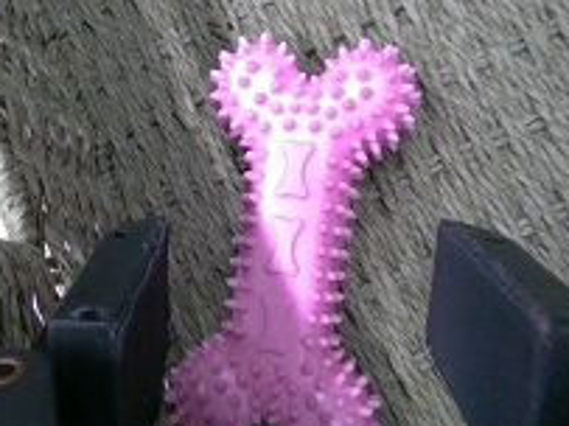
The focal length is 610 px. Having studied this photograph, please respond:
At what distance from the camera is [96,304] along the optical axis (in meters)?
0.074

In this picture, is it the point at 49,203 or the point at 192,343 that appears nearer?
the point at 49,203

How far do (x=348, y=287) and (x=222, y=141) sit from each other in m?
0.060

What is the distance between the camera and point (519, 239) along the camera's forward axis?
182mm

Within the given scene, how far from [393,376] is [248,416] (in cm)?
4.8

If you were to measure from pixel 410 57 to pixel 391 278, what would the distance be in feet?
0.223

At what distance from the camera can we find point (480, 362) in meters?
0.089

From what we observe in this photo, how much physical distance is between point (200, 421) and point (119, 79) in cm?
11.3

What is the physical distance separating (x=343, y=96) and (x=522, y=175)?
0.061 m

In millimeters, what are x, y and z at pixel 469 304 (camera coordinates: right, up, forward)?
(28, -14, 93)

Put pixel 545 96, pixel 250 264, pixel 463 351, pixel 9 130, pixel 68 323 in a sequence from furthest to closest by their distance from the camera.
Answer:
pixel 545 96, pixel 250 264, pixel 9 130, pixel 463 351, pixel 68 323

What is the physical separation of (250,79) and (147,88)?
4.9cm

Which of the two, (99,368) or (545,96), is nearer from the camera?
(99,368)

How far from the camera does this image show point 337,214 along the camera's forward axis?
165mm

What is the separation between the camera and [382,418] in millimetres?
182

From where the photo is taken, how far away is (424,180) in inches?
7.33

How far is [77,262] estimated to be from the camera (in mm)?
147

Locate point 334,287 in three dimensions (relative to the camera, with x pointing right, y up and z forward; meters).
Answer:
(0.013, -0.020, 0.166)

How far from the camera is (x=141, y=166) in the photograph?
0.642ft

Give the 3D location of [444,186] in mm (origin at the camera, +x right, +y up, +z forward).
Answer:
(47, 8, 187)

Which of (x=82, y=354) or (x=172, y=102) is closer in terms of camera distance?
(x=82, y=354)

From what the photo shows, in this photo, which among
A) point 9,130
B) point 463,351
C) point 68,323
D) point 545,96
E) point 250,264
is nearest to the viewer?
point 68,323

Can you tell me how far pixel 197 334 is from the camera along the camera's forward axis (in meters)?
0.191
